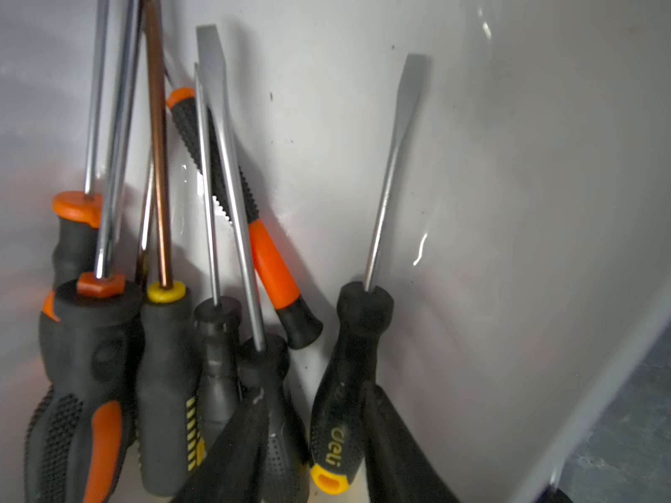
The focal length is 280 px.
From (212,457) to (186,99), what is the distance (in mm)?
94

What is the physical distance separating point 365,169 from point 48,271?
4.69 inches

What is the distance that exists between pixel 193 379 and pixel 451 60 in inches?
5.88

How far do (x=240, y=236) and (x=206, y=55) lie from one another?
0.054m

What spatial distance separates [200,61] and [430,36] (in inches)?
3.09

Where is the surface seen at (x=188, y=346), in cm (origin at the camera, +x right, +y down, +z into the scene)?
(-5.9, 3.5, 10.9)

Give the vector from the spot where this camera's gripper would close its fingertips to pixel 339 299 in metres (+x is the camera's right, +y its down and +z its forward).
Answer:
(0.009, -0.031, 0.016)

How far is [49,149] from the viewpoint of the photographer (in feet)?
0.274

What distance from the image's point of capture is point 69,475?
0.309 ft

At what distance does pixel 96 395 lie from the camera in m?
0.095

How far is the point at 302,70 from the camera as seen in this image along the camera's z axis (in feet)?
0.331

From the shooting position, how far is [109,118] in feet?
0.294

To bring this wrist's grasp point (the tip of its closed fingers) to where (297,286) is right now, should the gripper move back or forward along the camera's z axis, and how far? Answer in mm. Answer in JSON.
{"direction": "forward", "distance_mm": 24}

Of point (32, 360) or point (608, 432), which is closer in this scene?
point (32, 360)

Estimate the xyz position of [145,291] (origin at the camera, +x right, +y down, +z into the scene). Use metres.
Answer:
(-0.073, 0.014, 0.102)

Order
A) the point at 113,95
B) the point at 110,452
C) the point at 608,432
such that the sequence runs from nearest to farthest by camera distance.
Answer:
the point at 113,95 → the point at 110,452 → the point at 608,432

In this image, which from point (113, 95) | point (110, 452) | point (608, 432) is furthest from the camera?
point (608, 432)

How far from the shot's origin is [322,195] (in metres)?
0.111

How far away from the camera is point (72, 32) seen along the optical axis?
81mm

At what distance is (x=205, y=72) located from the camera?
0.085 meters

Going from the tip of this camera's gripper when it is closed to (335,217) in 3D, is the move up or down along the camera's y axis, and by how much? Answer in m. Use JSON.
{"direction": "up", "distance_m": 0.062}

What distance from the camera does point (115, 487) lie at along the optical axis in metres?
0.118

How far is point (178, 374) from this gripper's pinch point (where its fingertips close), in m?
0.056

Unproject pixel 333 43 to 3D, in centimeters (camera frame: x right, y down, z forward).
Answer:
(-0.1, -7.0, 10.0)

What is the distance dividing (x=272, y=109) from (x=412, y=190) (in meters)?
0.060

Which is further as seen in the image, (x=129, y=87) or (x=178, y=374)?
(x=178, y=374)

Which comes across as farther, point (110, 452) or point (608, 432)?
point (608, 432)
